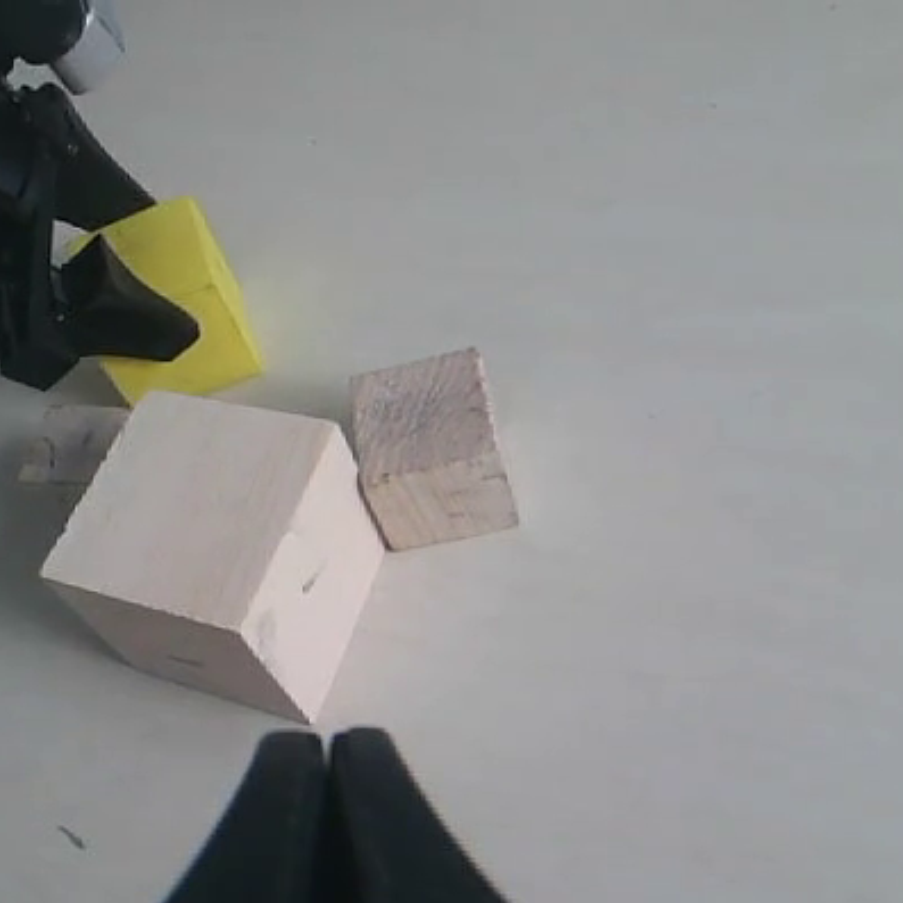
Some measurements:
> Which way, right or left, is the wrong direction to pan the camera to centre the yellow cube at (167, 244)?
right
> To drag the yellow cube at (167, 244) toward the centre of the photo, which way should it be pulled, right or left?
right
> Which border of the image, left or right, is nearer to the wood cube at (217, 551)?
left
